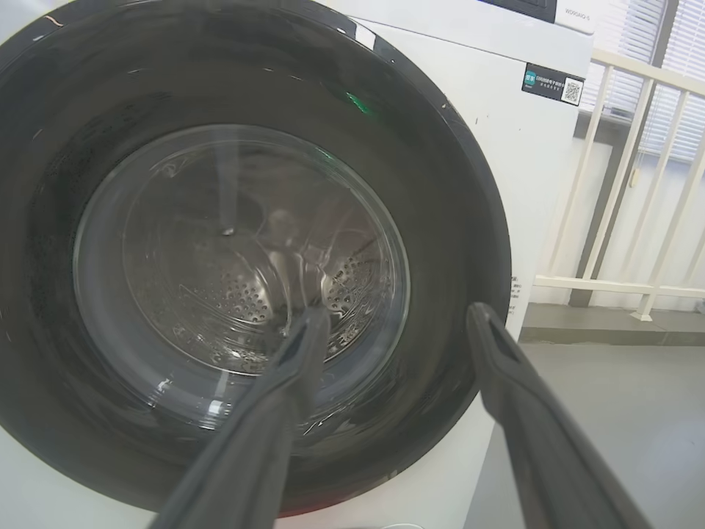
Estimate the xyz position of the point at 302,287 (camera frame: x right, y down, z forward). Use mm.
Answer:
(-51, 25, 385)

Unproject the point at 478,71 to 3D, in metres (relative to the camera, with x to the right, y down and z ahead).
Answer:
(0.113, -0.173, 0.313)

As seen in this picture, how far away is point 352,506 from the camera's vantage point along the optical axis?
1.354 ft

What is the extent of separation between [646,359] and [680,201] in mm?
668

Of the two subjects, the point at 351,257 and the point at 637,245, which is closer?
the point at 351,257

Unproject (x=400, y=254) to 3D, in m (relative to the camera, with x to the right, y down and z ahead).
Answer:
(0.048, -0.010, 0.353)

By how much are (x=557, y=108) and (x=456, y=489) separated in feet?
1.435

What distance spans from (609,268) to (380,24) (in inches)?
59.56

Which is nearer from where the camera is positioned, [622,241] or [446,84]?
[446,84]

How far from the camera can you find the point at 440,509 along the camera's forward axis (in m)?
0.416

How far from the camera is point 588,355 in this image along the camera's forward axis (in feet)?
4.165

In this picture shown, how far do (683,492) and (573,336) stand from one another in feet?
2.250

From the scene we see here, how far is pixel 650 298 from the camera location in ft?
4.477

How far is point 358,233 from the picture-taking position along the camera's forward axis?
0.360 meters

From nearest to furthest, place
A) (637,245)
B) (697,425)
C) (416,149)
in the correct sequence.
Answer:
1. (416,149)
2. (697,425)
3. (637,245)

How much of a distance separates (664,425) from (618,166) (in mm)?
937

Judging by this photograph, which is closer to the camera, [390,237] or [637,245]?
[390,237]

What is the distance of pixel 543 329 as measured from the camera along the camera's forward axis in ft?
4.272

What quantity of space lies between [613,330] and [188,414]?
1.583 meters

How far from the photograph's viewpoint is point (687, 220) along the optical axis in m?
1.326

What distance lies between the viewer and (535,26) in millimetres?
309

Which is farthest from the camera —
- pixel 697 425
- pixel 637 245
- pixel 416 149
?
pixel 637 245

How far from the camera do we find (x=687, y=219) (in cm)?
132.6
